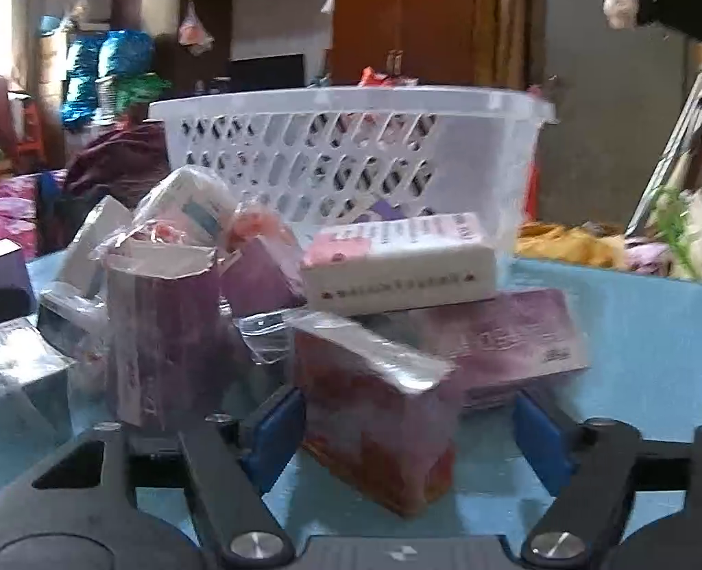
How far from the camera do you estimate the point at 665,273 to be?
0.959 m

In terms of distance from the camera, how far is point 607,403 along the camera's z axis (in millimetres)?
198

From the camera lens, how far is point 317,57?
3.016m

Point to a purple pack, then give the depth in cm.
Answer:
(500, 337), 17.2 cm

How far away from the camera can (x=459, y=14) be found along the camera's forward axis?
7.242 ft

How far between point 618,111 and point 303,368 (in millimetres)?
2716

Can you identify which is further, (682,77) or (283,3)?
(283,3)

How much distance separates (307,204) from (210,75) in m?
3.375

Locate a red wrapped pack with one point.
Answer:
[376, 413]

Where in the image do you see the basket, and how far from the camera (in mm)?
(347, 146), 285 mm

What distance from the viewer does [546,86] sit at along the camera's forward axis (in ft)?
7.915

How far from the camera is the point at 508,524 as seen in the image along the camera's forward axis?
5.52 inches

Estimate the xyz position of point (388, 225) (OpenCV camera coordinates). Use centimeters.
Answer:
(1.3, -2.1, 17.8)

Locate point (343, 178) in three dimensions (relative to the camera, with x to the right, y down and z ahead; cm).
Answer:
(-0.5, -6.2, 29.5)

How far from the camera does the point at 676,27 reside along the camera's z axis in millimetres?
957

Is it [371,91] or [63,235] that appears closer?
[371,91]

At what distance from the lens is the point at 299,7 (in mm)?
2977

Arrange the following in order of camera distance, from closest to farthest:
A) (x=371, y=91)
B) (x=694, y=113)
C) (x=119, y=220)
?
(x=371, y=91) → (x=119, y=220) → (x=694, y=113)

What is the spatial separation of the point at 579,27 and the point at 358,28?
117.1 cm

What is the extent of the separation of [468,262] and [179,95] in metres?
3.430

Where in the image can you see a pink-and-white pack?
(404,263)
